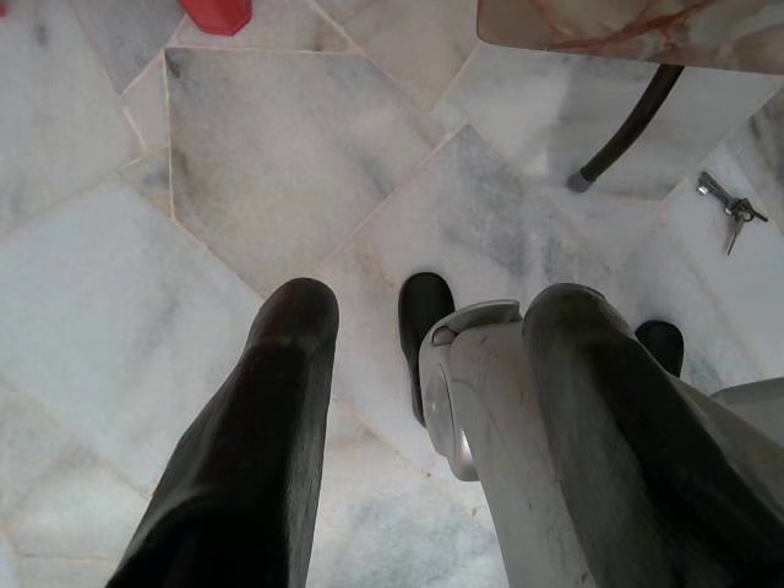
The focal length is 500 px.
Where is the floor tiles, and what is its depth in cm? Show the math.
Pixel: (244, 161)
Edges: (172, 168), (415, 168)
Span in the image = 415 - 172 = 243 px
True span ≈ 30.6 cm
Distance from the camera = focal length · true span / span in the image = 500 · 30.6 / 243 = 63.0 cm
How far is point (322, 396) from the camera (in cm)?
9.0
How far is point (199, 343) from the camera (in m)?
0.633
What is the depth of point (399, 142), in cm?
63.3
